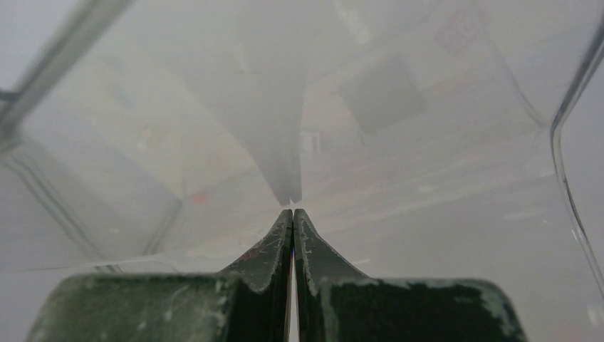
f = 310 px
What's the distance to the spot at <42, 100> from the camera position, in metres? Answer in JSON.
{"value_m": 0.576}
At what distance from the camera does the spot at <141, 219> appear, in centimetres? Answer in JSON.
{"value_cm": 63.9}
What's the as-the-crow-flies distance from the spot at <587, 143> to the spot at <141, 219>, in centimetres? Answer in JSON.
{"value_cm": 72.4}
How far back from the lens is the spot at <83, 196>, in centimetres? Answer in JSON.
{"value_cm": 65.6}
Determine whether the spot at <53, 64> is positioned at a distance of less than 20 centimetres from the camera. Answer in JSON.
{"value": false}
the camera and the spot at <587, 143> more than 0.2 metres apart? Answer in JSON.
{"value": true}
